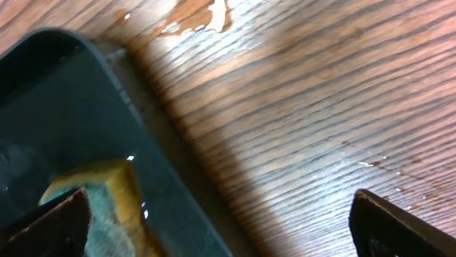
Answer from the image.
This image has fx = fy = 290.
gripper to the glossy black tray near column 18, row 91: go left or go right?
Looks like left.
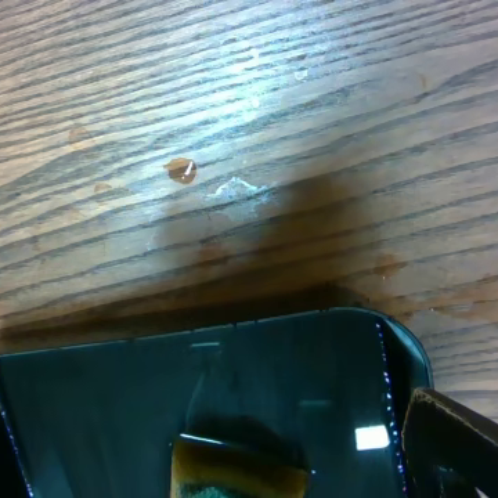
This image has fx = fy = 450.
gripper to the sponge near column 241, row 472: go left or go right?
Looks like right.
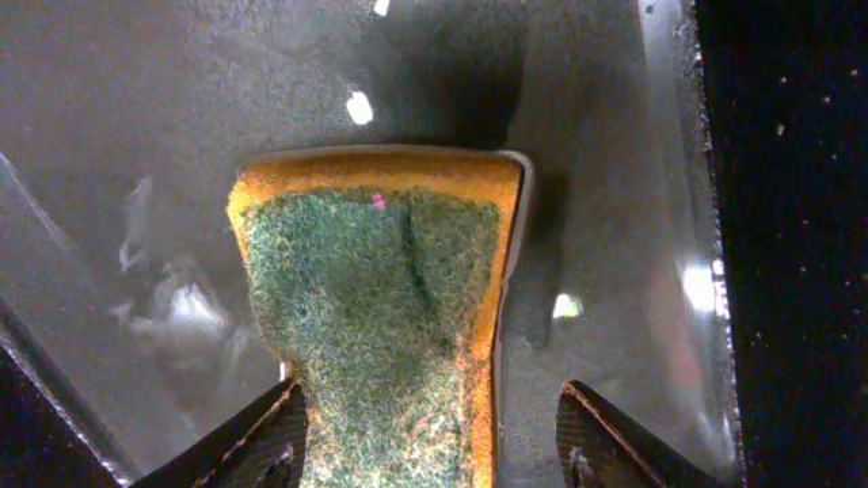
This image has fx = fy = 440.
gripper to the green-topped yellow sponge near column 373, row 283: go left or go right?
Looks like left.
